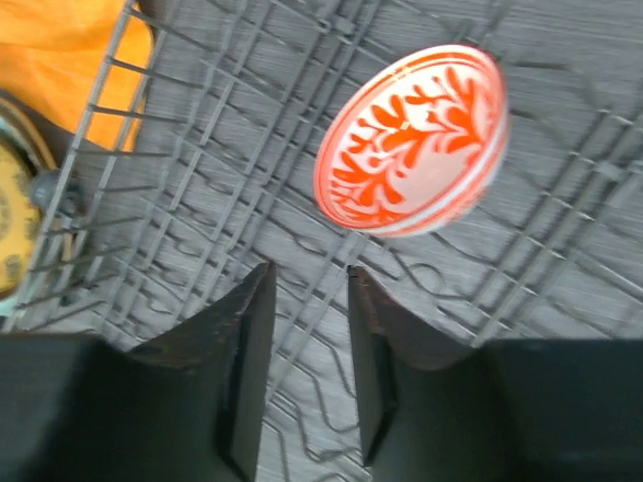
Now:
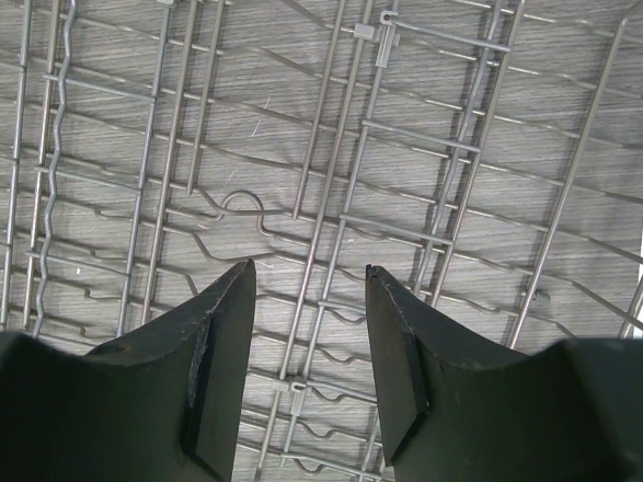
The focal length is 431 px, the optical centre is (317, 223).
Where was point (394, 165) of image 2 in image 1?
[585, 293]
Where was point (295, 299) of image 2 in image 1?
hidden
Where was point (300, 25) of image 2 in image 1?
[542, 140]
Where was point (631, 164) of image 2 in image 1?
out of view
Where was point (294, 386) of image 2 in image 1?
hidden
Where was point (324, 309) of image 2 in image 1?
hidden
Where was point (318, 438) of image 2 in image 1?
out of view
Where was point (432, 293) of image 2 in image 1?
hidden
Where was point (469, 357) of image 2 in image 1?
on the gripper
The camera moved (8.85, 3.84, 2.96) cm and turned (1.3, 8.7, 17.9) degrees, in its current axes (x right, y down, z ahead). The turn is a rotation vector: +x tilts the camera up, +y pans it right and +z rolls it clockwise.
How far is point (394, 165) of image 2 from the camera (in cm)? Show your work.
Same point in image 1: (585, 293)
Lens distortion: small
With the camera's turn undone = (585, 293) rotated by (-1.3, -8.7, -17.9) degrees = (512, 227)
Disparity in x = 512 - 394 = 118 px
Pixels from centre = 512 - 317 = 195 px
Depth = (focal length * move right - pixels from centre * move ahead) / disparity = (431 * 8.85 - 195 * 2.96) / 118 = (3814.35 - 577.2) / 118 = 3237.15 / 118 = 27.4 cm
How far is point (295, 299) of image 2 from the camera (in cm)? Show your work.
Same point in image 1: hidden, so can't triangulate
Depth ≈ 28.8 cm
